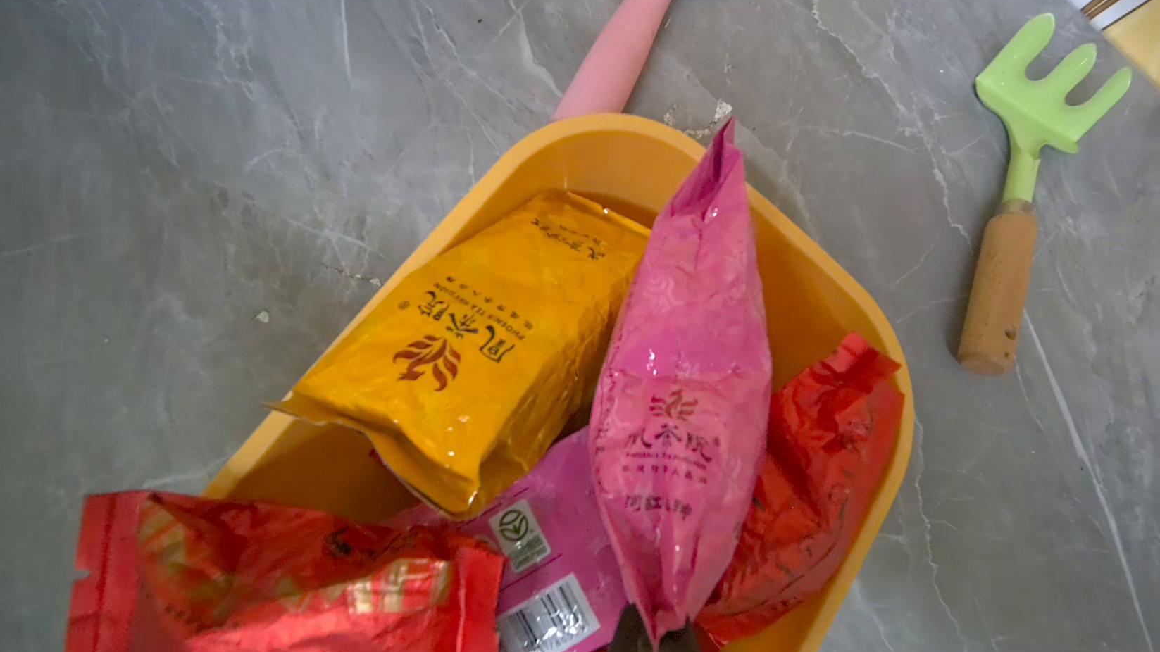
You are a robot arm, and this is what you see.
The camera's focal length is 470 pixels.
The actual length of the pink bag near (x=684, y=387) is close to 11.1 cm.
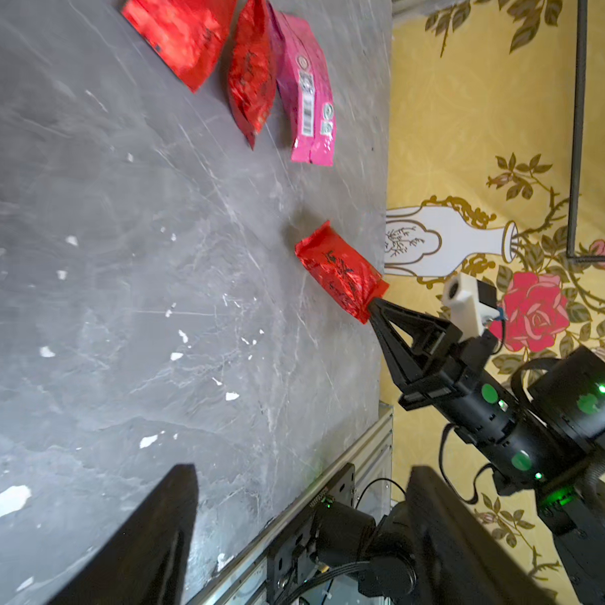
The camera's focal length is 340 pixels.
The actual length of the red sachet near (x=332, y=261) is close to 8.5 cm.
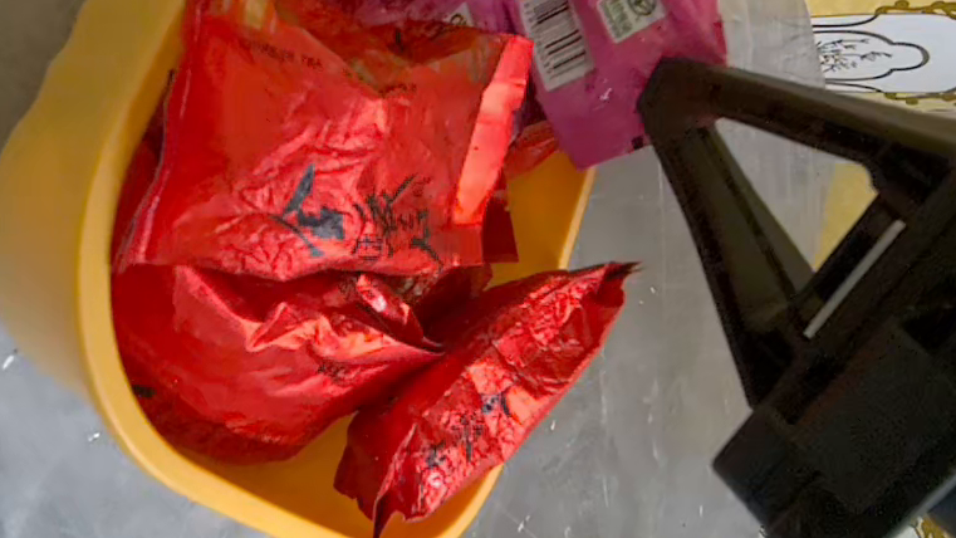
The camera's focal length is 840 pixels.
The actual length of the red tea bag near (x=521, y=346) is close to 8.2 cm.
